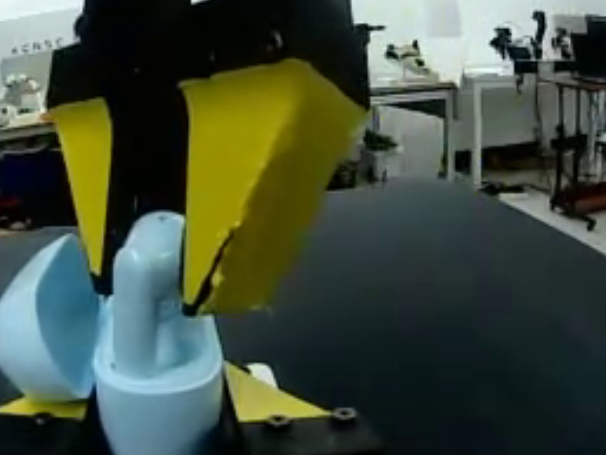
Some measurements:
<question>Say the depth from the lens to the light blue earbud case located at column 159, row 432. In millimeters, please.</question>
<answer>The depth is 79 millimeters.</answer>
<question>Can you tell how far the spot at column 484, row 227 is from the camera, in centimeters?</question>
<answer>The depth is 54.9 centimeters.</answer>
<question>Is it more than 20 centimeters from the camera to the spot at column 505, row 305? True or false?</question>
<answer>true</answer>
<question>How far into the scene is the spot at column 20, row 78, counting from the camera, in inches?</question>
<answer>I'd say 99.4 inches.</answer>
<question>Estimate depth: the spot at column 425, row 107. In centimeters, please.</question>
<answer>It's 270.4 centimeters away.</answer>
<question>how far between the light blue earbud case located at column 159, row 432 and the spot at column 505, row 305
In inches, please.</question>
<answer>That's roughly 14.5 inches.</answer>
